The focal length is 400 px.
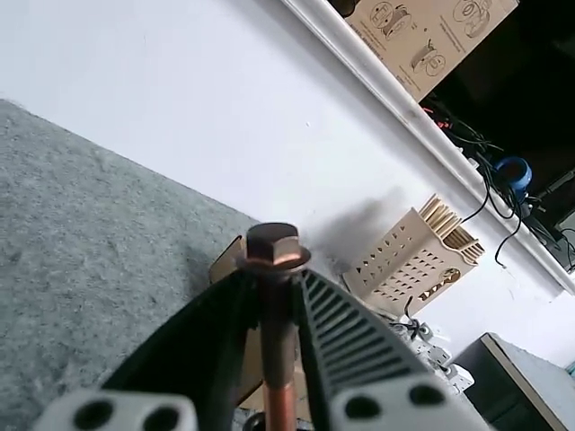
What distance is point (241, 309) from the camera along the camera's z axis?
0.11 meters

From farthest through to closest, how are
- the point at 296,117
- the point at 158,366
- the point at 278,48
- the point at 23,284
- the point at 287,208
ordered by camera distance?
1. the point at 287,208
2. the point at 296,117
3. the point at 278,48
4. the point at 23,284
5. the point at 158,366

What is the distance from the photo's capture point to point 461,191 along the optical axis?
71.1 cm

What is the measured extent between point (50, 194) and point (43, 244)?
60 mm

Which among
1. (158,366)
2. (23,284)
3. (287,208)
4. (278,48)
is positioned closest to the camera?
(158,366)

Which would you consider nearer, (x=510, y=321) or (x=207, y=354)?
(x=207, y=354)

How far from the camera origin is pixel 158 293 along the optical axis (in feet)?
1.06

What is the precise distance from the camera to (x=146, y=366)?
0.09 metres

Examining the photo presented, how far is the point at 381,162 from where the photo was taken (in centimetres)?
60.4

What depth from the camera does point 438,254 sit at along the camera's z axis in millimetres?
615

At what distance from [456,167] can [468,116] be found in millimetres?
253

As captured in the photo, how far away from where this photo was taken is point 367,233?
68.8 centimetres

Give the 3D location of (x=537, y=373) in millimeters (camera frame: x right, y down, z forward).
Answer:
(675, 426, 1091)

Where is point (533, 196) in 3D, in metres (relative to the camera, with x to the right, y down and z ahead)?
(0.587, -0.046, 0.970)

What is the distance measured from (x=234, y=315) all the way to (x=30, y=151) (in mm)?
324

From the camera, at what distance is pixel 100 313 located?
0.882 ft

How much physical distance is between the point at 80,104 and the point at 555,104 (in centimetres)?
97.0

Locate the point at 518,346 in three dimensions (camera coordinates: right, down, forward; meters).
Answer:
(0.666, 0.375, 1.167)

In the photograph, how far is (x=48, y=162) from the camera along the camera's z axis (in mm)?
353

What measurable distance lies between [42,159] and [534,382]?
3.685 ft

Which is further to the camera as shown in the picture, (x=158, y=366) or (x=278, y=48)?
(x=278, y=48)

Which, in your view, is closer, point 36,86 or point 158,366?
point 158,366

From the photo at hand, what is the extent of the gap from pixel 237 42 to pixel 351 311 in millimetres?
385
